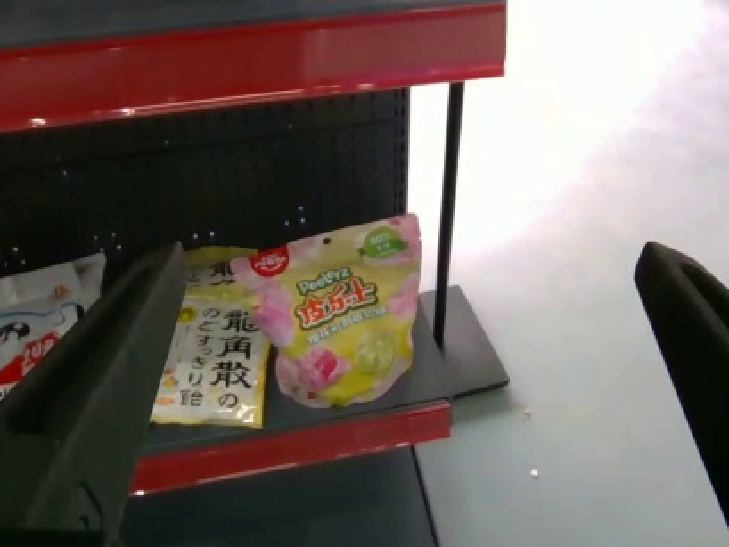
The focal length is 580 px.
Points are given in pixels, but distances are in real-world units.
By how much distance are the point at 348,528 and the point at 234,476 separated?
1.259 ft

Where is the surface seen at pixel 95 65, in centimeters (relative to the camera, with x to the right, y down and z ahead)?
(-13.8, -10.7, 30.3)

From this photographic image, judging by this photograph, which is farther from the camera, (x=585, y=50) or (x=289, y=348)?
(x=585, y=50)

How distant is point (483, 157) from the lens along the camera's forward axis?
5.762ft

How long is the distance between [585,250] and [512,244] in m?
0.185

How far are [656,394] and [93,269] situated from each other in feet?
3.553

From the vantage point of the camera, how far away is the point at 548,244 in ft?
4.958

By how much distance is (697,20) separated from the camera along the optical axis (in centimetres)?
236.3

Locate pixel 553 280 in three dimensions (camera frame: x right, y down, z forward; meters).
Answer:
(0.461, 0.019, 1.424)

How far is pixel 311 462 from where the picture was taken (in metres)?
0.633

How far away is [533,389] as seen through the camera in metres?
1.213

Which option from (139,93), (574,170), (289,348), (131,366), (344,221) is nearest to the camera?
(131,366)

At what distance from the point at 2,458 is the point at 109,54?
281 mm

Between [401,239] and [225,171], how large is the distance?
11.93 inches

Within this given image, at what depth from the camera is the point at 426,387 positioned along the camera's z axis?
0.650m

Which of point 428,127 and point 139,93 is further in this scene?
point 428,127

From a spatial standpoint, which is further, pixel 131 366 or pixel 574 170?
pixel 574 170

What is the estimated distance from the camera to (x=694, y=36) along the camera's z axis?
2270mm

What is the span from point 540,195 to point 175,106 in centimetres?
146.1

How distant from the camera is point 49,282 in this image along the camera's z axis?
69.5 centimetres

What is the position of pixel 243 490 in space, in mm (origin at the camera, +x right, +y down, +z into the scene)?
(-202, 366, 977)

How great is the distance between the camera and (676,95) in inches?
77.70

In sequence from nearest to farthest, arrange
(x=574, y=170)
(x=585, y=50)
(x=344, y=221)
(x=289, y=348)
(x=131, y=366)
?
(x=131, y=366) < (x=289, y=348) < (x=344, y=221) < (x=574, y=170) < (x=585, y=50)
